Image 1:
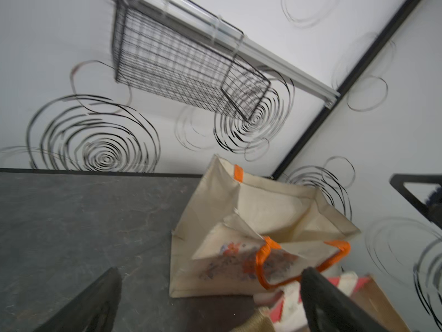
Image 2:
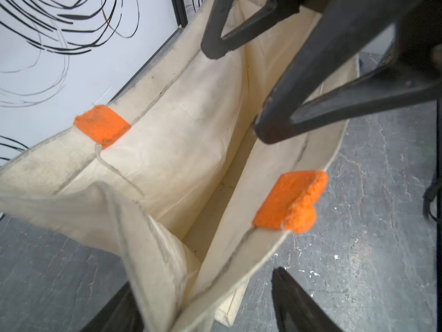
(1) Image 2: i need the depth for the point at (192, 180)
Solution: 22.7 cm from the camera.
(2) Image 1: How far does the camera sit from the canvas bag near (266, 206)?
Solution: Around 46.5 cm.
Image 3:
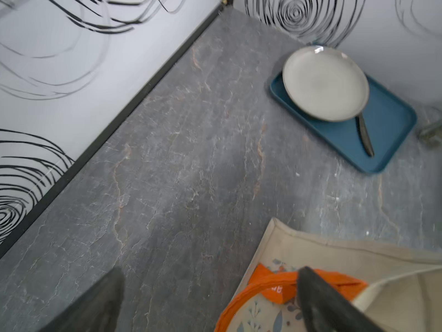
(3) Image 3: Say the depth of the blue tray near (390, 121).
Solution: Close to 46.3 cm.
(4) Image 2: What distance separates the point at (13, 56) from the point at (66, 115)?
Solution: About 13.6 cm apart.
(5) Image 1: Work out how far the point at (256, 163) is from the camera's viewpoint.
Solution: Roughly 86.4 cm from the viewpoint.
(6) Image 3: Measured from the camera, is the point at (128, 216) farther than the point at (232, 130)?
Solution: nope
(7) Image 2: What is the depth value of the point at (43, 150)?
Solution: That's 11.4 cm.
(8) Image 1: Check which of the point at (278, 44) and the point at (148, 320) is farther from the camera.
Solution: The point at (278, 44) is the more distant one.
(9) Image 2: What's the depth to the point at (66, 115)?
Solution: Approximately 45.1 cm.
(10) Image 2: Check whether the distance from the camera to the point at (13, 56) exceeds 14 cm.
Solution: yep
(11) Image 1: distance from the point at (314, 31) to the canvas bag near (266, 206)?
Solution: I'd say 48.6 cm.
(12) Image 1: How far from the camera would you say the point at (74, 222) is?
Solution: The camera is 38.4 cm from the point at (74, 222).
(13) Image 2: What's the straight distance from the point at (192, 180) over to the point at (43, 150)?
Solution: approx 14.0 cm
